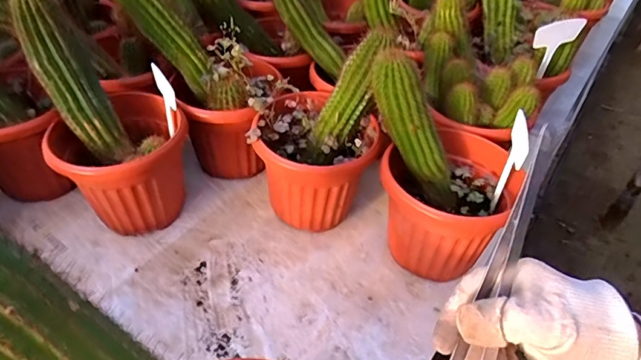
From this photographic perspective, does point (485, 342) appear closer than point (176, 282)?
Yes

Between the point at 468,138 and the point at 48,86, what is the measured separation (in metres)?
0.594

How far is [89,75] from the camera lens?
0.622 m

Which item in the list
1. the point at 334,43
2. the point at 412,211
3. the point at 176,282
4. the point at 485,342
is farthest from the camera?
the point at 334,43

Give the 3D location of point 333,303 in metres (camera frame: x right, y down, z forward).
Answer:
(0.018, 0.173, 0.621)

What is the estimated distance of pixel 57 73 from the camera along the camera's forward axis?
60.1cm

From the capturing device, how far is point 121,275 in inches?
25.29

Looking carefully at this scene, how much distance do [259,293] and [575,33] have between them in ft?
2.092

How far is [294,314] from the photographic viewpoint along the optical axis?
1.988ft

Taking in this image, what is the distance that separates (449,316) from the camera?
29.7 centimetres

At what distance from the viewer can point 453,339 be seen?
0.296 metres

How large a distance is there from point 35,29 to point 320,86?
0.410 meters

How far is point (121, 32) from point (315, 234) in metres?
0.511

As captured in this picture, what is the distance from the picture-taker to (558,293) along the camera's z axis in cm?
28.2

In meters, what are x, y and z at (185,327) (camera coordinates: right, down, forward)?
(-0.177, 0.194, 0.586)

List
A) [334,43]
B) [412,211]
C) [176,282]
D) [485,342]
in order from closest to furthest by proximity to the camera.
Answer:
1. [485,342]
2. [412,211]
3. [176,282]
4. [334,43]

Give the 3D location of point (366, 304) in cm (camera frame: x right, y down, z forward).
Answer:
(6.4, 17.5, 62.2)

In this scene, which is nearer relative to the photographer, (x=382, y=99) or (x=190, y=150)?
(x=382, y=99)

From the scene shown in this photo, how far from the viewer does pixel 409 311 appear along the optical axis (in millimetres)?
616

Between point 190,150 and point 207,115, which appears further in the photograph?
point 190,150

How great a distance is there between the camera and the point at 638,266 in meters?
1.323

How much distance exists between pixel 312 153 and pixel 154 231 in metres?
0.282

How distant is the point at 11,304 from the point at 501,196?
0.569 metres
